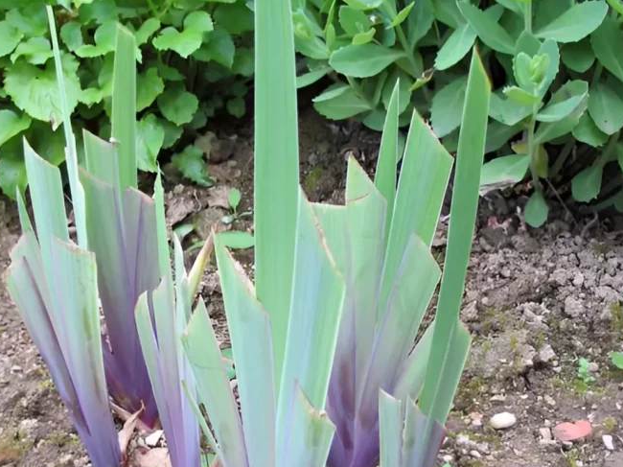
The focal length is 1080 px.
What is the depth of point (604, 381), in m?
0.834
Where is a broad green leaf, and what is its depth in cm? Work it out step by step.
Pixel: (43, 88)
Edges: (4, 86), (80, 91)
Size in the image = sqrt((80 - 4)^2 + (91 - 86)^2) = 76 px
Actual size ≈ 7.2 cm
Distance = focal length * actual size / size in the image = 1080 * 7.2 / 76 = 102.3 cm
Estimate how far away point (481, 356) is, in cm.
85.5
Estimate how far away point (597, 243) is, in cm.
95.8
